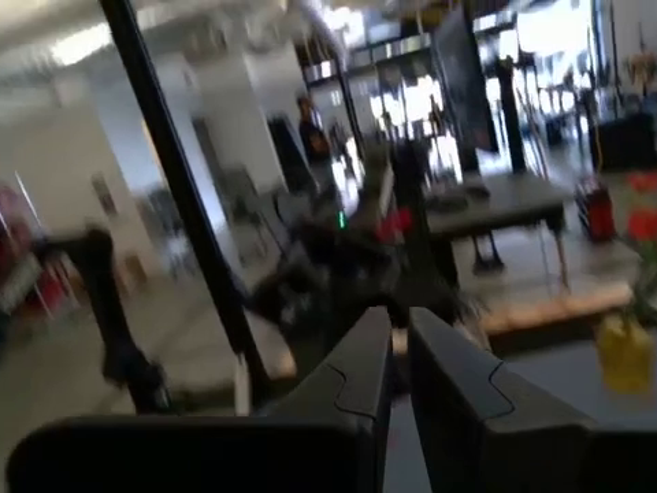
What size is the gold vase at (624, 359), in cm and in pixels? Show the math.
Real size ≈ 10.7 cm
Opposite edges: (624, 319), (624, 392)
Apparent size = 392 - 319 = 73 px
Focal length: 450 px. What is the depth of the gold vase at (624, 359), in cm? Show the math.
Depth = focal length × real size / apparent size = 450 × 10.7 / 73 = 66.0 cm
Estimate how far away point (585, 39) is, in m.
4.051
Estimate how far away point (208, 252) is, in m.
0.776
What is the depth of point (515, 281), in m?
2.990
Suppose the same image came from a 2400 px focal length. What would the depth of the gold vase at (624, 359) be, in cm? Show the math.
Depth = focal length × real size / apparent size = 2400 × 10.7 / 73 = 351.8 cm
